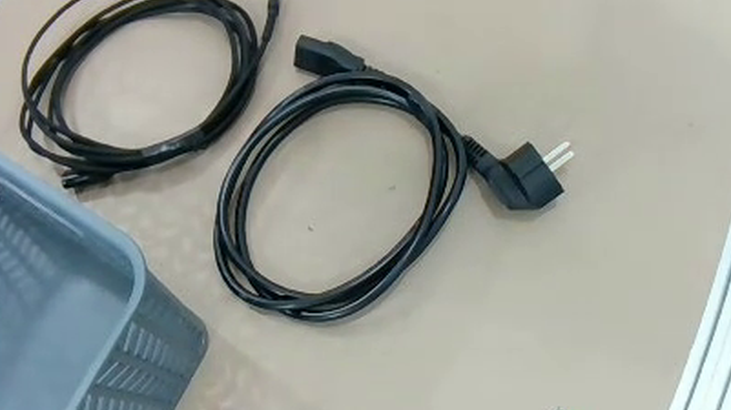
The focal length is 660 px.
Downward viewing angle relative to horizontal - 70°
